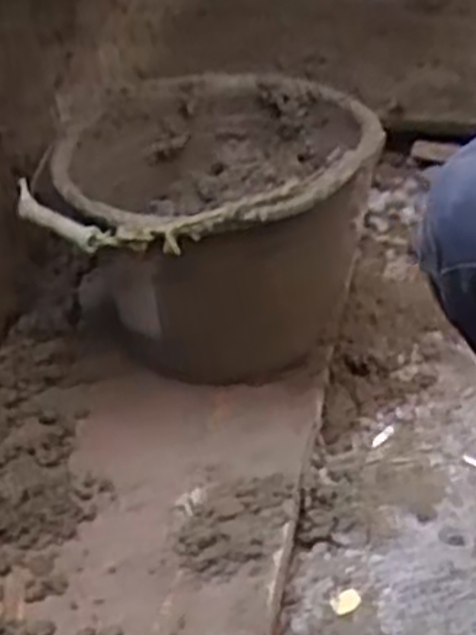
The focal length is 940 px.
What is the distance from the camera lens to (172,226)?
0.684 meters

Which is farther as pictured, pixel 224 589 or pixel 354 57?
pixel 354 57

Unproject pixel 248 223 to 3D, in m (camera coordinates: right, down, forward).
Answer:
(0.008, -0.071, 0.710)

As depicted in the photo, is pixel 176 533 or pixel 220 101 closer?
pixel 176 533

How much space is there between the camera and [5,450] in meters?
0.774

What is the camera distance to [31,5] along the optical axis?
88.3 centimetres

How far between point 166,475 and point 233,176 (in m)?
0.289

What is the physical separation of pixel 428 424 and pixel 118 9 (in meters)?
0.665

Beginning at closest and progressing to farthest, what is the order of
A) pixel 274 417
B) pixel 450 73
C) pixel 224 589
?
pixel 224 589 < pixel 274 417 < pixel 450 73

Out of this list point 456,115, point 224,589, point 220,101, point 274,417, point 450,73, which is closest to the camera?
point 224,589

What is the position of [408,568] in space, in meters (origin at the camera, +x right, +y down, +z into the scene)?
(0.133, 0.196, 0.728)

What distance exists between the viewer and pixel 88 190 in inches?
32.97

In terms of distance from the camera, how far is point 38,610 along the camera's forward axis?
652 millimetres

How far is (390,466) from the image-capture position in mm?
829

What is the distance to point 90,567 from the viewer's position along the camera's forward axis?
684mm

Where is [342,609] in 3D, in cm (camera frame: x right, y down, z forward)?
(7.9, 22.0, 70.4)

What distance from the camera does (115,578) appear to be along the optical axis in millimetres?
675

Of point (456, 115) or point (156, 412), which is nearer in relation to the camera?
point (156, 412)

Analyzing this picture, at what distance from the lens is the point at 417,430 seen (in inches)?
34.43

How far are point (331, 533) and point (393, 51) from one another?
944mm

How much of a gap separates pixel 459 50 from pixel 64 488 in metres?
1.058

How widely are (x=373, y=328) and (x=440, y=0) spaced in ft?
2.562

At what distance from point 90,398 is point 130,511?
0.148m
